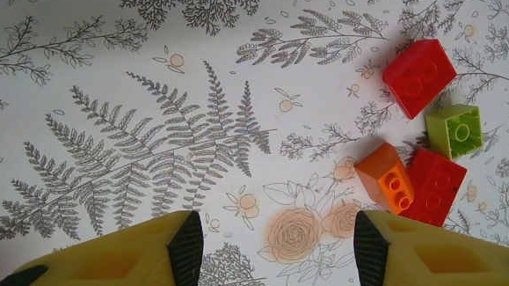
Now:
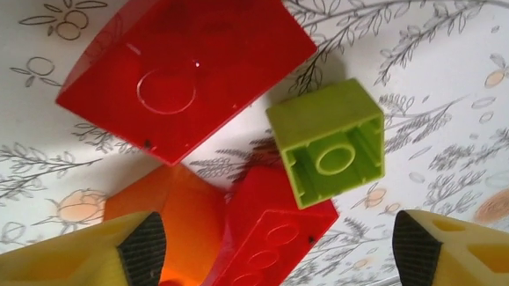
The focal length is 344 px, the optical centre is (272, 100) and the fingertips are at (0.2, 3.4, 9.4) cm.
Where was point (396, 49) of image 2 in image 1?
[469, 95]
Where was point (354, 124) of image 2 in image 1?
[468, 111]
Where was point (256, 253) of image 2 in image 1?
[430, 194]
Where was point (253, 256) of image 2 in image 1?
[429, 197]
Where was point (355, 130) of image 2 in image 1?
[468, 116]
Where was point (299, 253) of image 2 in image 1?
[449, 201]
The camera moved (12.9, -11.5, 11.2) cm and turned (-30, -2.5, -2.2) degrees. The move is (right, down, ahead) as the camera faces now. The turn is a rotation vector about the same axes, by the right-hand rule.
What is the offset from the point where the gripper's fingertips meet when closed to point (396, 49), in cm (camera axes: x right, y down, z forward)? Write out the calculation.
Match in image 1: (469, 95)
Lens distortion: small
Without the rotation = (469, 95) rotated by (30, 2.5, 2.2) degrees = (527, -98)
Disparity in y = -98 - 49 = -147 px
Pixels from centre = -98 - 100 = -198 px
Depth = (focal length · move down - pixels from centre · move ahead) / disparity = (344 · (-11.5) - (-198) · 11.2) / (-147) = (-3956 - (-2217.6)) / (-147) = -1738.4 / (-147) = 11.8 cm
Right of the camera = (x - centre x) · depth / focal length = (396 - 272) · 11.8 / 344 = 4.3 cm
Down from the camera = (y - centre y) · depth / focal length = (49 - 100) · 11.8 / 344 = -1.7 cm
From the fingertips = (right, down, depth) - fingertips = (4.3, -1.7, 11.8) - (0.2, 3.4, 9.4) = (4.1, -5.1, 2.4) cm
Between the fingers? no
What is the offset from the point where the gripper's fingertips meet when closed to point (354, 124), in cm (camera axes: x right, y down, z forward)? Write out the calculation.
Match in image 1: (468, 111)
Lens distortion: small
Without the rotation = (468, 111) rotated by (30, 2.5, 2.2) degrees = (519, -77)
Disparity in y = -77 - 124 = -201 px
Pixels from centre = -77 - 100 = -177 px
Depth = (focal length · move down - pixels from centre · move ahead) / disparity = (344 · (-11.5) - (-177) · 11.2) / (-201) = (-3956 - (-1982.4)) / (-201) = -1973.6 / (-201) = 9.8 cm
Right of the camera = (x - centre x) · depth / focal length = (354 - 272) · 9.8 / 344 = 2.3 cm
Down from the camera = (y - centre y) · depth / focal length = (124 - 100) · 9.8 / 344 = 0.7 cm
From the fingertips = (right, down, depth) - fingertips = (2.3, 0.7, 9.8) - (0.2, 3.4, 9.4) = (2.1, -2.7, 0.4) cm
Between the fingers? no
